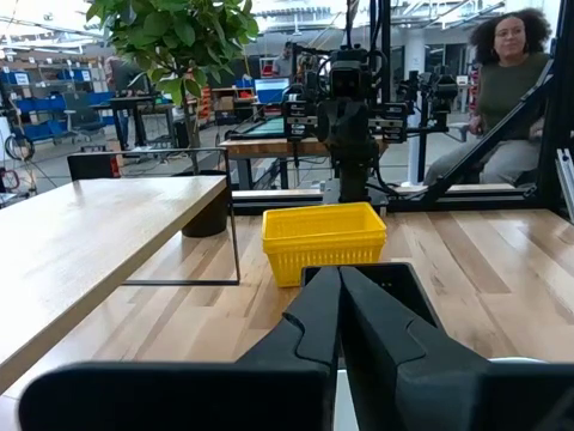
### What's the camera's distance to the point at (328,219)? Round it.
Roughly 57cm from the viewpoint.

### What's the camera's distance to the point at (50,311)? Round it.
Roughly 20cm from the viewpoint.

### What's the camera's distance to the point at (402,295)? Round it.
Roughly 39cm from the viewpoint.

### What's the camera's distance to the point at (407,243)? Round it.
Roughly 61cm from the viewpoint.

### What's the camera's distance to the point at (297,222)? Round it.
Roughly 57cm from the viewpoint.

### What's the camera's distance to the point at (230,334)? Round it.
Roughly 42cm from the viewpoint.

### In this photo, does the point at (488,140) lie less than 41cm from the point the shot was taken from? Reply YES or NO.
NO.

